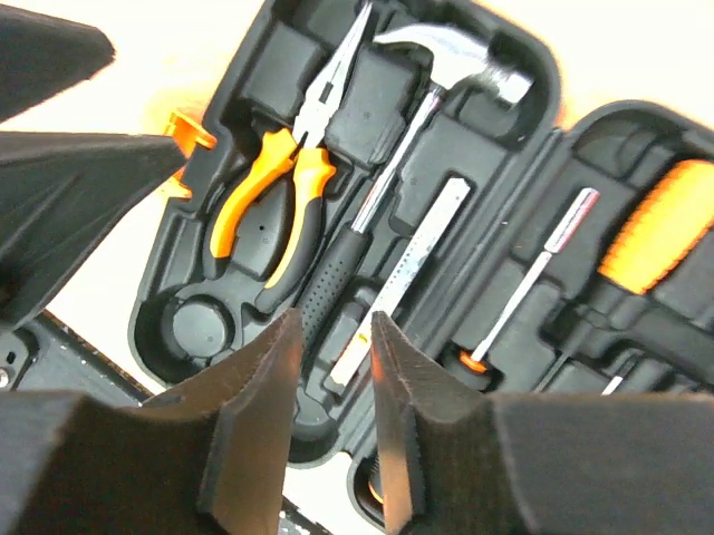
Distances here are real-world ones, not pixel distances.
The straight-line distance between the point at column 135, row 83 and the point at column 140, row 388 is 0.201 metres.
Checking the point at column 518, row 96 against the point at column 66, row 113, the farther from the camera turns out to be the point at column 66, row 113.
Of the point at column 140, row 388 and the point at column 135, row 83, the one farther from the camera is the point at column 140, row 388.
